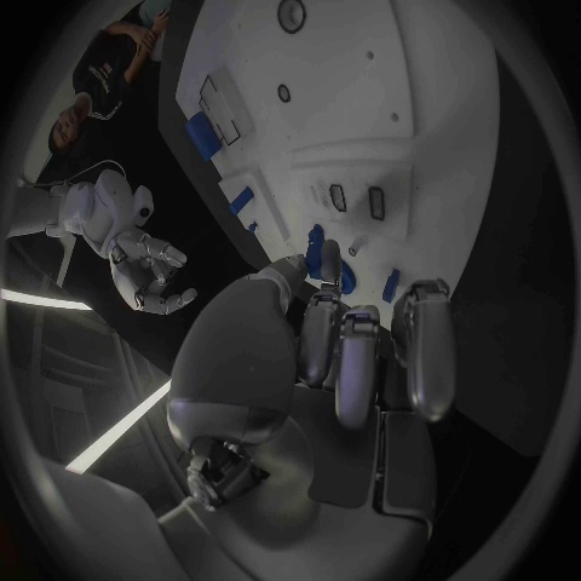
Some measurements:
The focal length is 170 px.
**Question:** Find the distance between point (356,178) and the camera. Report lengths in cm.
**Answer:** around 10.8 centimeters

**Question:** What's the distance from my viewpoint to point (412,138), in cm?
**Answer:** around 6.2 centimeters

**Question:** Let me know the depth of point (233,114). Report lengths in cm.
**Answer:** around 12.5 centimeters

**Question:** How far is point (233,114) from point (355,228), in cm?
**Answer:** around 15.9 centimeters

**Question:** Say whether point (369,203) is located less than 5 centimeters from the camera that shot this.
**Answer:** nope

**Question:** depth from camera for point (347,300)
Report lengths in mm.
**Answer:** around 268 millimeters

